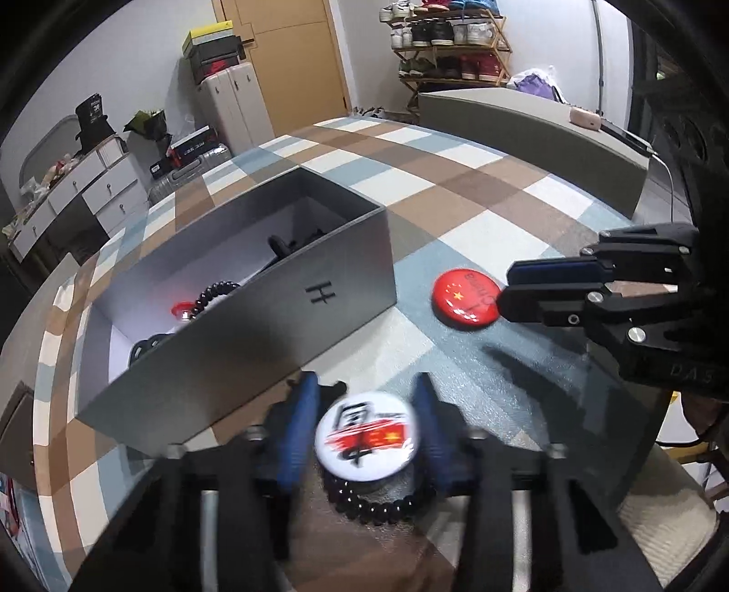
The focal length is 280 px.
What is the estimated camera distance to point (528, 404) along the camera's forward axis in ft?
0.372

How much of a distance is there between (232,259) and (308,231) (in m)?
0.061

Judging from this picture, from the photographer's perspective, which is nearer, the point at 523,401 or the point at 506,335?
the point at 523,401

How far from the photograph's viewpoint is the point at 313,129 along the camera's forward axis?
0.471m

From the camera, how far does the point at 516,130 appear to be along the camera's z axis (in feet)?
1.015

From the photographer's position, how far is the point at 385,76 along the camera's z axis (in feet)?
5.159

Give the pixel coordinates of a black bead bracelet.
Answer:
(378,508)

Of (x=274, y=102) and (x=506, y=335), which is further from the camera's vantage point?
(x=274, y=102)

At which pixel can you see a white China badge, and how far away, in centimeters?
(362, 435), 10.3 centimeters

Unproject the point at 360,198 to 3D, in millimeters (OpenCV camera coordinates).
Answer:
(-2, -54, 126)

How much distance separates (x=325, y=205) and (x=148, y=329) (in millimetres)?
159

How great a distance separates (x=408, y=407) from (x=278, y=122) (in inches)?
91.78

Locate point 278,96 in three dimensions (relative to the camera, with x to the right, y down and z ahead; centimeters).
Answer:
(-65.8, -163.7, 159.2)

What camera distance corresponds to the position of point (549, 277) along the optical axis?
0.391 ft

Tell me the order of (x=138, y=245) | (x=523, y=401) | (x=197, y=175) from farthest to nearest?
(x=197, y=175)
(x=138, y=245)
(x=523, y=401)

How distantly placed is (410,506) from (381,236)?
0.117 metres

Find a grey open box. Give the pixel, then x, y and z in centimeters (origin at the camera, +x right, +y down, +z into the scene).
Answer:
(319,283), at (-2.0, -1.2, 11.9)

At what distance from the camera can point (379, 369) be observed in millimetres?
139

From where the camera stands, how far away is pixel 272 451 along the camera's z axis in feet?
0.232

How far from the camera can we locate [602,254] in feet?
0.338
